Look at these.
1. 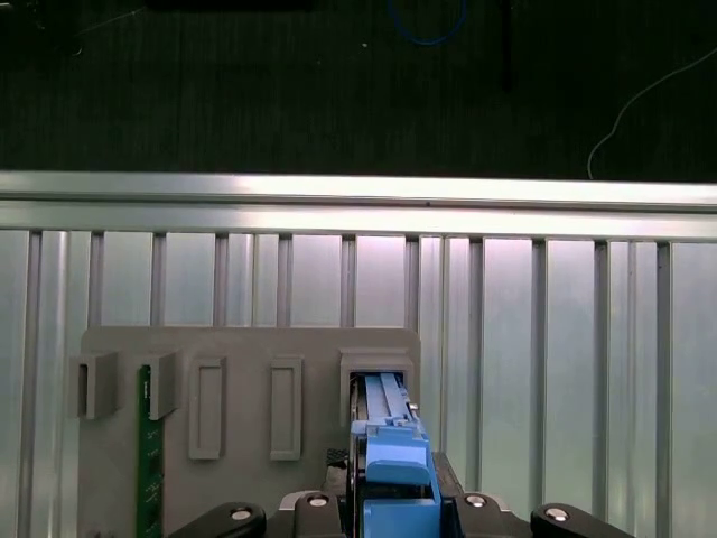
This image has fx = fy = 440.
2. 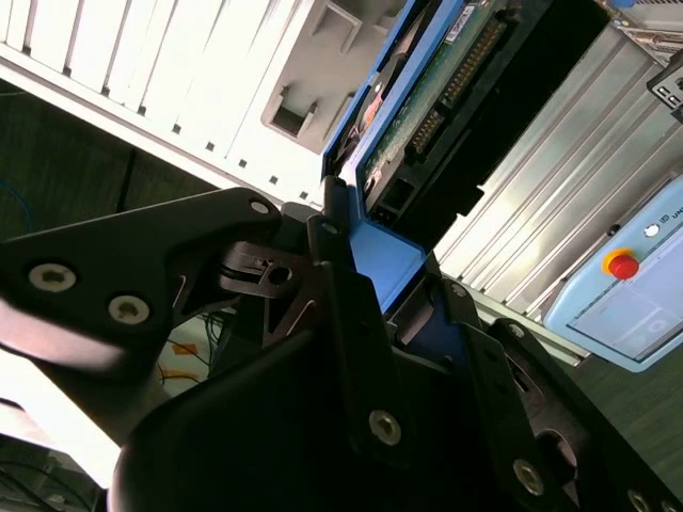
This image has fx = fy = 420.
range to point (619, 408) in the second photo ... 1.939 meters
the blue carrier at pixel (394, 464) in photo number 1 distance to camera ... 0.116 meters
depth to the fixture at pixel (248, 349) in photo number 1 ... 0.266 meters
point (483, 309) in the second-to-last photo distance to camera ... 0.275 meters
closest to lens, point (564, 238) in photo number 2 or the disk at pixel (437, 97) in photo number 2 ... The disk at pixel (437, 97) in photo number 2
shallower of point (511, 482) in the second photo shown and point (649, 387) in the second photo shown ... Point (511, 482) in the second photo shown
